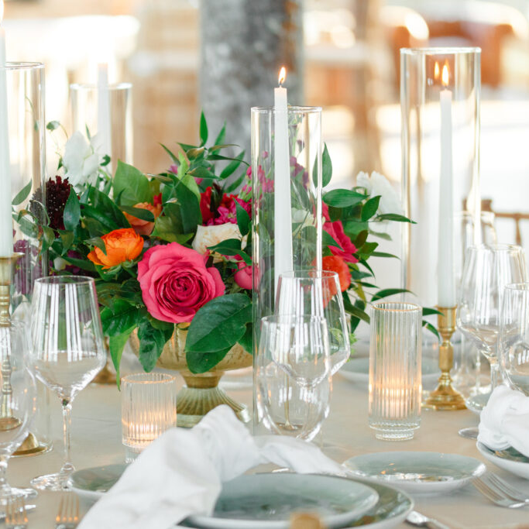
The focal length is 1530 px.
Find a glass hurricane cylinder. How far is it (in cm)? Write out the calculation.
Position in the image: (437, 162)
Edge pixels: (431, 304), (444, 47)
Size in the image = √((444 - 431)² + (304 - 47)²) = 257 px
Physical size ≈ 32.1 cm
Depth = focal length · physical size / size in the image = 1530 · 32.1 / 257 = 191.1 cm
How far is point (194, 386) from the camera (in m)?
1.763
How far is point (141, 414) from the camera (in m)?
1.618
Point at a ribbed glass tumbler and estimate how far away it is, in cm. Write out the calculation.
Position in the image: (395, 369)
Edge pixels: (393, 439), (396, 303)
Size in the image = √((396 - 393)² + (439 - 303)²) = 136 px
Physical size ≈ 15.4 cm
Depth = focal length · physical size / size in the image = 1530 · 15.4 / 136 = 173.2 cm
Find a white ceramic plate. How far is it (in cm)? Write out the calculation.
Position in the image: (417, 469)
Edge pixels: (341, 465), (483, 472)
Size in the image = √((483 - 341)² + (472 - 465)²) = 142 px
Physical size ≈ 14.5 cm
Depth = focal length · physical size / size in the image = 1530 · 14.5 / 142 = 156.2 cm
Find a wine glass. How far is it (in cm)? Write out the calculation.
Position in the image: (65, 350)
Edge pixels: (60, 489), (68, 275)
Size in the image = √((68 - 60)² + (489 - 275)²) = 214 px
Physical size ≈ 21.0 cm
Depth = focal length · physical size / size in the image = 1530 · 21.0 / 214 = 150.1 cm
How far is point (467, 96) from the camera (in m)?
1.895
